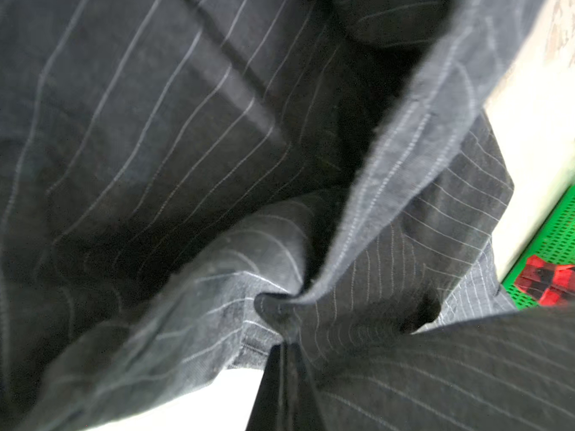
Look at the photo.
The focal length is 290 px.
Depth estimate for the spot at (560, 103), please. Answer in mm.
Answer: 339 millimetres
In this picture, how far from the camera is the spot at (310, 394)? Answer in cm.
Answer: 7.2 centimetres
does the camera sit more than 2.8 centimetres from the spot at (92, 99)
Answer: yep
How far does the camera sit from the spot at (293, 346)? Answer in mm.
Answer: 88 millimetres
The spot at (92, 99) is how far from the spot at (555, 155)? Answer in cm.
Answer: 58.1 centimetres
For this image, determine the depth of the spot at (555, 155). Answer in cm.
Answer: 42.7 centimetres
